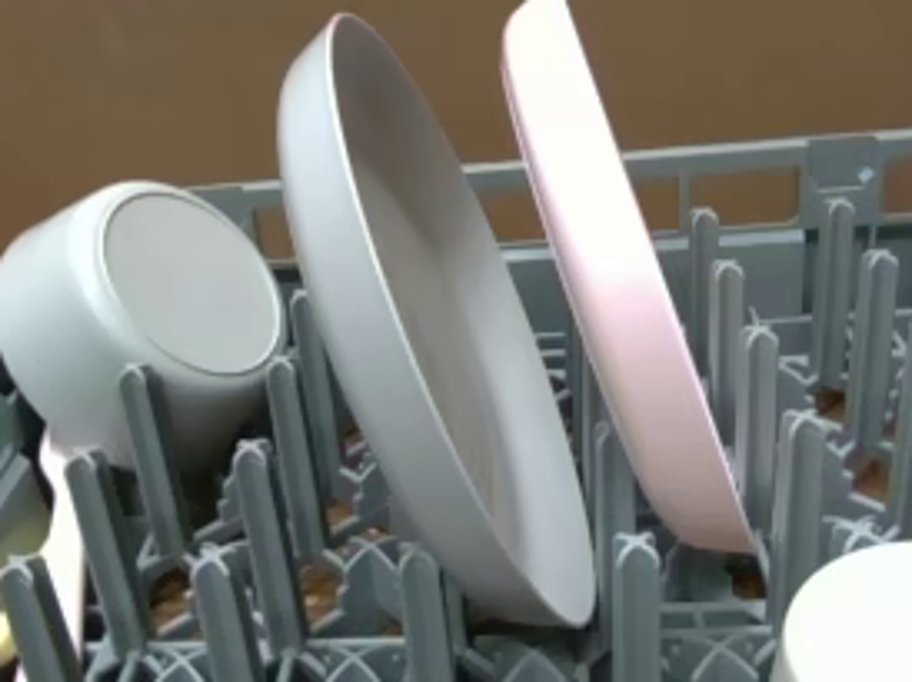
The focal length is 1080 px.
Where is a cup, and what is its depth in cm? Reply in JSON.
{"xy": [131, 281], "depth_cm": 38.6}
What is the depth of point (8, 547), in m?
0.36
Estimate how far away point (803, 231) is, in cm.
48.5
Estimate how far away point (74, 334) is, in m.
0.37
